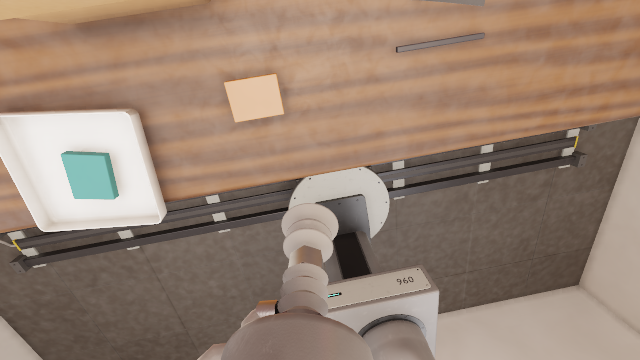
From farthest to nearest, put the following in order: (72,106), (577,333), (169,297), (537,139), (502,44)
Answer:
(577,333) > (169,297) > (537,139) > (502,44) > (72,106)

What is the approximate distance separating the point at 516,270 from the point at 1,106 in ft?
7.88

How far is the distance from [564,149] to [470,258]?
78.8 cm

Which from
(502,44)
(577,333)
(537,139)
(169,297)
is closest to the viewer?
(502,44)

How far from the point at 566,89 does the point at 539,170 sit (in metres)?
1.19

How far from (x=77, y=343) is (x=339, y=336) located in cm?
235.5

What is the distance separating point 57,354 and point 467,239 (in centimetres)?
255.9

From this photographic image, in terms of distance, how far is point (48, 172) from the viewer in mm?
515

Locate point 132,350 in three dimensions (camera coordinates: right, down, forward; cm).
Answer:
(-116.8, 106.2, 174.8)

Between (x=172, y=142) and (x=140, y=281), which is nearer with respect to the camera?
(x=172, y=142)

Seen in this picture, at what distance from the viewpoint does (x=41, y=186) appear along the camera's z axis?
0.53 metres

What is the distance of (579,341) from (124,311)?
2668 millimetres

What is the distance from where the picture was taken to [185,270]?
1534 millimetres

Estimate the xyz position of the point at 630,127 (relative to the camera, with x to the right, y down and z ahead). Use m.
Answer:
(1.637, -0.277, 1.480)

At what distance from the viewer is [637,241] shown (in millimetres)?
1574

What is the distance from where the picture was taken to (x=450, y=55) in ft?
1.69

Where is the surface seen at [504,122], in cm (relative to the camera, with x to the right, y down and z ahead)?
(38.5, -12.0, 58.6)

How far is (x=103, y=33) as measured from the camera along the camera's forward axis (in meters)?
0.44

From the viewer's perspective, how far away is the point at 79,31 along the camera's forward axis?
434 mm

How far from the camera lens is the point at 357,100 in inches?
20.86

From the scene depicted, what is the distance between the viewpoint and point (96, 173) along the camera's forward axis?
1.669 ft

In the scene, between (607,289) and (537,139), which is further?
(607,289)

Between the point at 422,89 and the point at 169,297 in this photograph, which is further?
the point at 169,297
